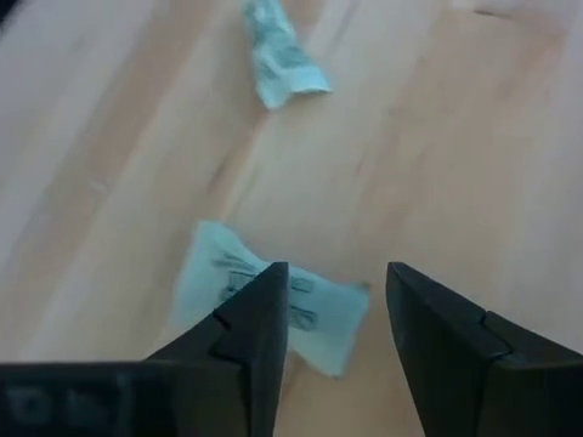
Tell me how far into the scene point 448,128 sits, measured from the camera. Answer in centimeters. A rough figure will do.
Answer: 13 cm.
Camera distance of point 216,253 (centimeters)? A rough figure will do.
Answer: 13 cm.
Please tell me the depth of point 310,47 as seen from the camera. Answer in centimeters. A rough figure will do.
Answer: 15 cm.
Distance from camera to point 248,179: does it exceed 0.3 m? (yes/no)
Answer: No.
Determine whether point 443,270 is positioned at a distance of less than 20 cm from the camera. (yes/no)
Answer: Yes.
